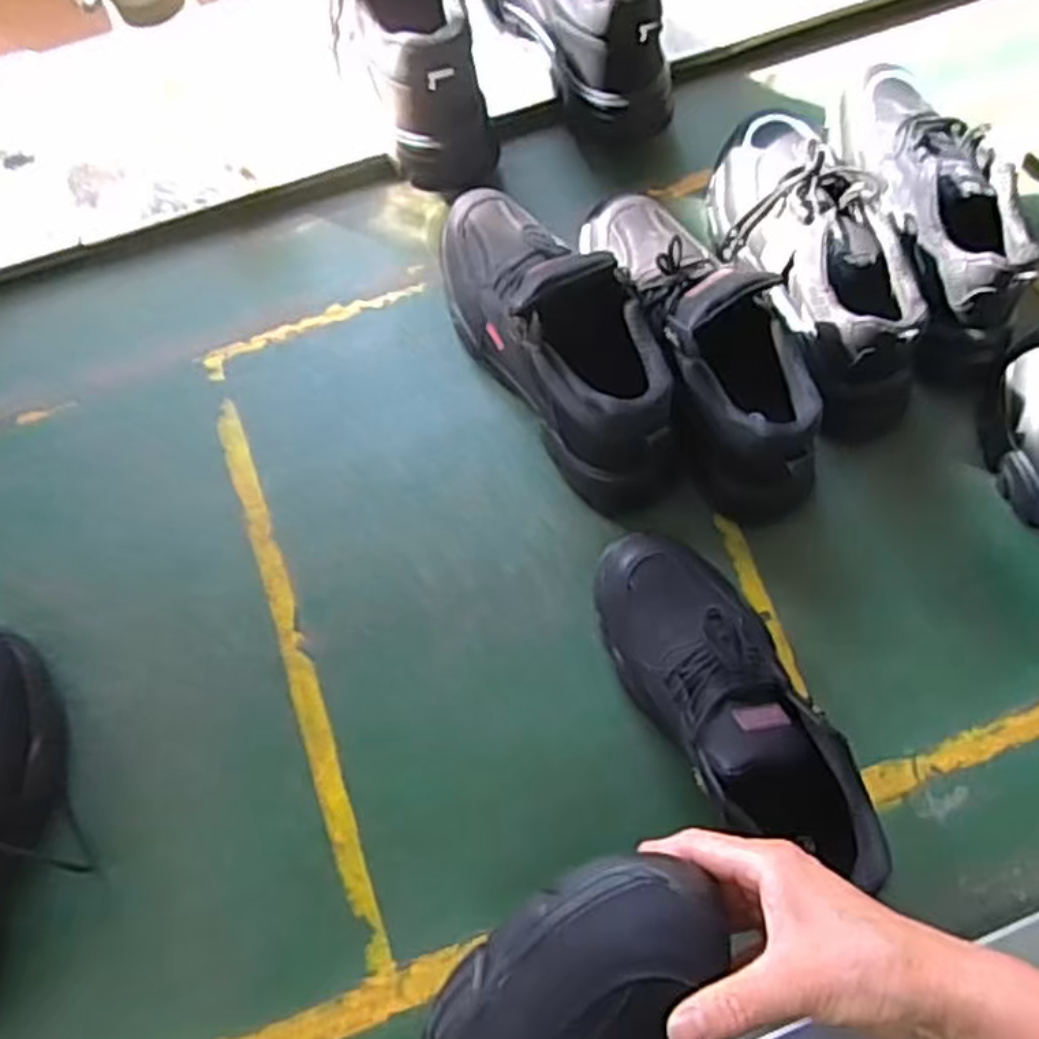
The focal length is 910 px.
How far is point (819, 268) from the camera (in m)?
0.727
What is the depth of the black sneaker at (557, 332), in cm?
74.3
